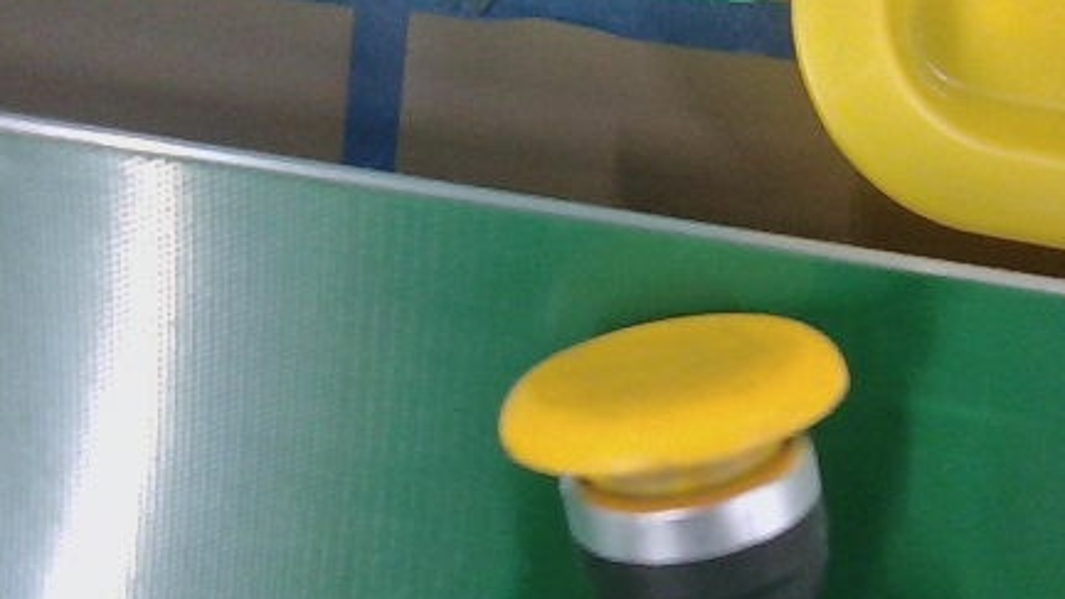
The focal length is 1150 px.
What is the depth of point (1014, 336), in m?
0.15
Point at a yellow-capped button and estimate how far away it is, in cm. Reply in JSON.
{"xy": [676, 403], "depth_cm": 13.0}
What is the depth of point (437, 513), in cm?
15.1
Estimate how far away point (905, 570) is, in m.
0.15
